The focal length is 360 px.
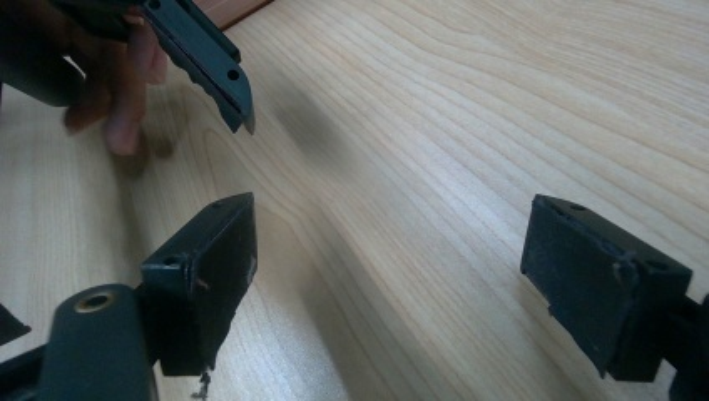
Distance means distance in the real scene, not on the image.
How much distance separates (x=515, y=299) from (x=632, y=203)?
0.157ft

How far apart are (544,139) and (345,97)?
8.7 cm

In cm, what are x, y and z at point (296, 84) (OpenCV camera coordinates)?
(-2.9, -5.9, 18.6)

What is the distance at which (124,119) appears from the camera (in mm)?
168

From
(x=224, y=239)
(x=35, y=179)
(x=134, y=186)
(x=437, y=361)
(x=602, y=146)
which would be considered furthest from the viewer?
(x=35, y=179)

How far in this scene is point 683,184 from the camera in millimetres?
109

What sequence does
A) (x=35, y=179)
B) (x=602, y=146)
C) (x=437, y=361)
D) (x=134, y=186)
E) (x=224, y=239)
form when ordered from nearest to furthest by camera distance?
(x=224, y=239), (x=437, y=361), (x=602, y=146), (x=134, y=186), (x=35, y=179)

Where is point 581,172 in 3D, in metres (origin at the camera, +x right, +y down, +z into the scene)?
(0.075, -0.009, 0.120)

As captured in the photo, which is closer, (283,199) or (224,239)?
(224,239)

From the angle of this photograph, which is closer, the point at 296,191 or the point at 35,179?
the point at 296,191

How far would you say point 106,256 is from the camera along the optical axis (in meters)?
0.157

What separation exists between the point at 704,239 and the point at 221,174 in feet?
0.563

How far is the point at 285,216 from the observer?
142 millimetres

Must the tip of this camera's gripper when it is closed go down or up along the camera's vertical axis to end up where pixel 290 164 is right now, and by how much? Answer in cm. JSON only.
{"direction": "up", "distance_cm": 2.2}

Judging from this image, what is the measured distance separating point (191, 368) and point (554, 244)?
0.077m

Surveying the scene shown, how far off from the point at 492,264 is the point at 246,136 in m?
0.124

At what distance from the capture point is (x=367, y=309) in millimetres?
114

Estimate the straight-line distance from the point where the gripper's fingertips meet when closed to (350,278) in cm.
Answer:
2.4

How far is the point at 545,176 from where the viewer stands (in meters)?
0.122

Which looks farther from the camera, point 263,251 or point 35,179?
point 35,179

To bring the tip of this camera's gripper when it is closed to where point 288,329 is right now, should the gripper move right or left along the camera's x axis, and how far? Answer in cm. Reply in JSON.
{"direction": "left", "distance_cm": 3.0}

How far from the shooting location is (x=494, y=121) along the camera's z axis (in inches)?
5.54

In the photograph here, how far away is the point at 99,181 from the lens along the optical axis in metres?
0.186

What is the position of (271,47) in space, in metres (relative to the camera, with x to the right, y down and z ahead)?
(-0.048, -0.089, 0.212)

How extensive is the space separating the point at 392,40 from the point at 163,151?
0.130m

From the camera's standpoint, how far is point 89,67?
0.555 feet

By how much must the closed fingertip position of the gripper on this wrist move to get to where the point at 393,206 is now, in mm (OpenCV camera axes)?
(6, -4, 20)
